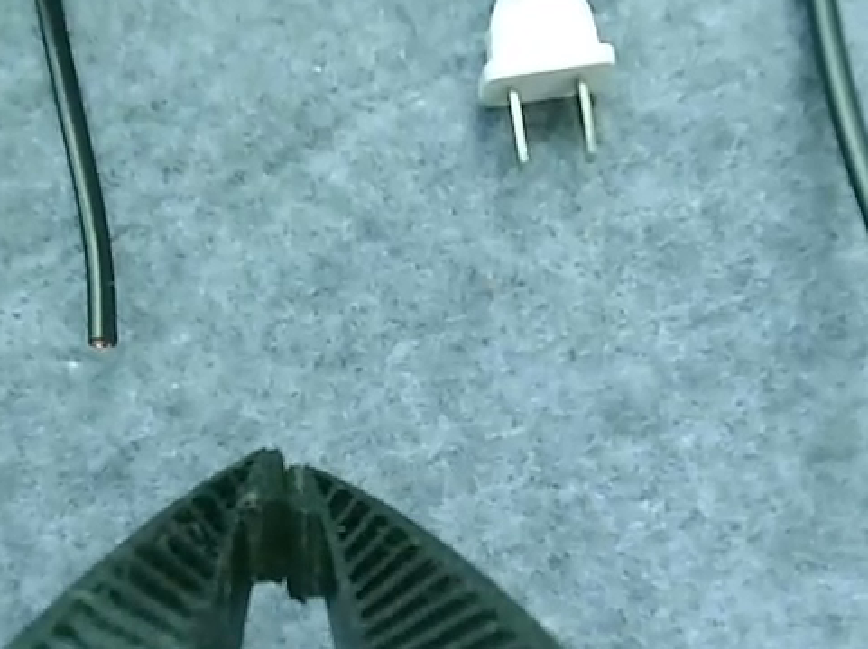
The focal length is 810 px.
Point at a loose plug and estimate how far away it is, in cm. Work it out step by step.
Location: (545, 33)
Opposite edges: (490, 21), (598, 31)
Size in the image = √((598 - 490)² + (31 - 21)²) = 108 px
Actual size ≈ 2.0 cm
Distance from the camera = focal length · actual size / size in the image = 810 · 2.0 / 108 = 15.0 cm
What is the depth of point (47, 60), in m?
0.171
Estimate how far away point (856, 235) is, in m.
0.154
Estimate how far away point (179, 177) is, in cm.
16.8
